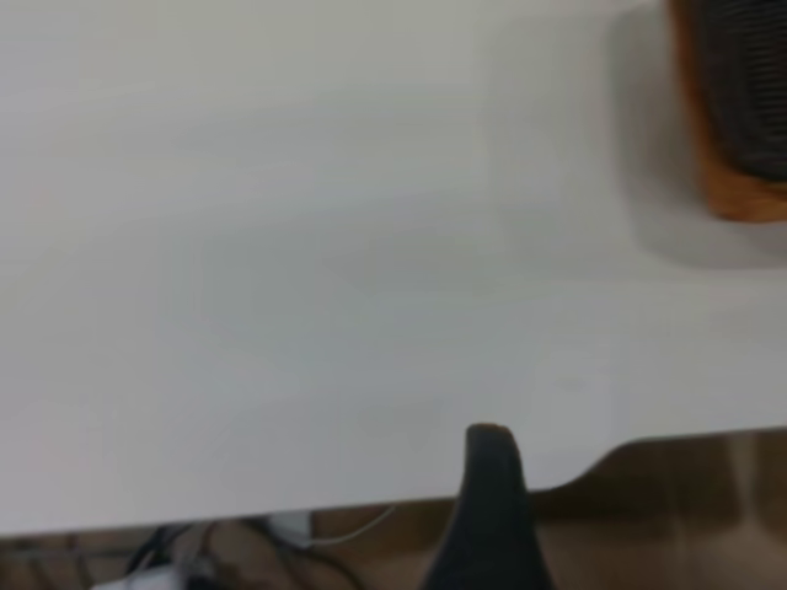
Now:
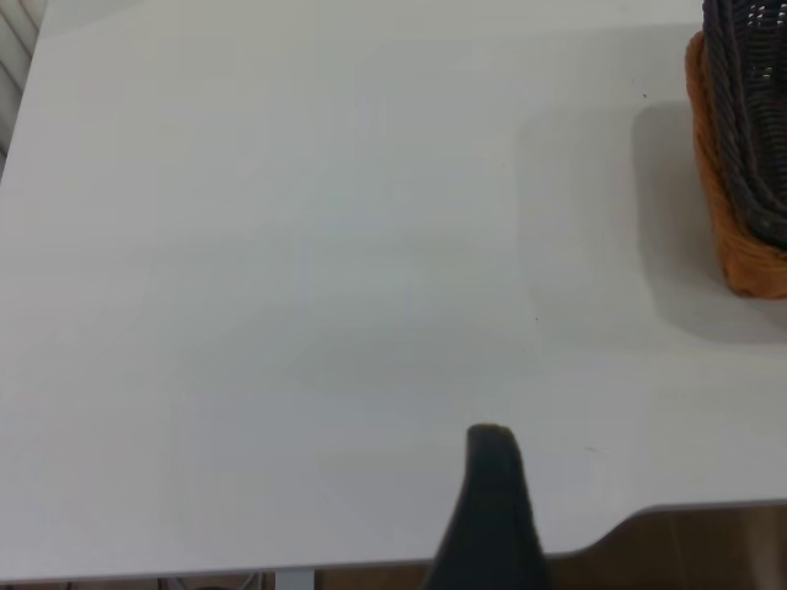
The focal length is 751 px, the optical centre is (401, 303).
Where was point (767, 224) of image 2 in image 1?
[752, 155]
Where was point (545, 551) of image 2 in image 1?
[530, 488]
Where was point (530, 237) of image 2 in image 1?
[506, 167]
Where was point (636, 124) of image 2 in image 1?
[613, 35]
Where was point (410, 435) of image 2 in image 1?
[391, 382]
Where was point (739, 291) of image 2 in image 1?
[722, 215]
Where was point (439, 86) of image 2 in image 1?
out of view
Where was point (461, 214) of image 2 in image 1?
[433, 145]
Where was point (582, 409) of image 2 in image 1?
[563, 346]
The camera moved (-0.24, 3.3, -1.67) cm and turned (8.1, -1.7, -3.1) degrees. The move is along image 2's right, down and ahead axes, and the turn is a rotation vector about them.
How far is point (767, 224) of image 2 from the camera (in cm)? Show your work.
Same point in image 1: (752, 155)
Lens distortion: small
Without the rotation = (752, 155) rotated by (-8.1, 1.7, 3.1) degrees = (778, 281)
Shift in y = 281 - 224 = 57 px
Pixels from centre = 281 - 303 = -22 px
Depth = (focal length * move down - pixels from centre * move ahead) / shift = (751 * 3.3 - (-22) * (-1.67)) / 57 = (2478.3 - 36.74) / 57 = 2441.56 / 57 = 42.8 cm
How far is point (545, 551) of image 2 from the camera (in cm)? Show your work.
Same point in image 1: (530, 488)
Lens distortion: small
Without the rotation = (530, 488) rotated by (-8.1, 1.7, 3.1) degrees = (546, 615)
Shift in y = 615 - 551 = 64 px
Pixels from centre = 615 - 303 = 312 px
Depth = (focal length * move down - pixels from centre * move ahead) / shift = (751 * 3.3 - 312 * (-1.67)) / 64 = (2478.3 - (-521.04)) / 64 = 2999.34 / 64 = 46.9 cm
